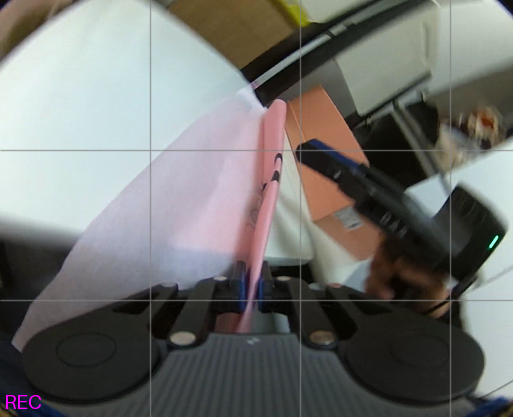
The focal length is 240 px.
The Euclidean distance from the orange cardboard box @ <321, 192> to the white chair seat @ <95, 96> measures 35.5 centimetres.
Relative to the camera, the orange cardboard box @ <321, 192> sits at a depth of 39.1 centimetres.
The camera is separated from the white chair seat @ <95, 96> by 11.6 centimetres.
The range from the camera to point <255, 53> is 81.6 centimetres.
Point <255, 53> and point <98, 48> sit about 87.8 centimetres from each other.
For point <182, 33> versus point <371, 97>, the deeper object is point <371, 97>.
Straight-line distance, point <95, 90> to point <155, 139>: 6.0 centimetres.
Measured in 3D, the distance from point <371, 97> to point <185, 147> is 60.1 centimetres.
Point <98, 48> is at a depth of 12.6 centimetres.
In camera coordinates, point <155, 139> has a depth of 15.4 centimetres.
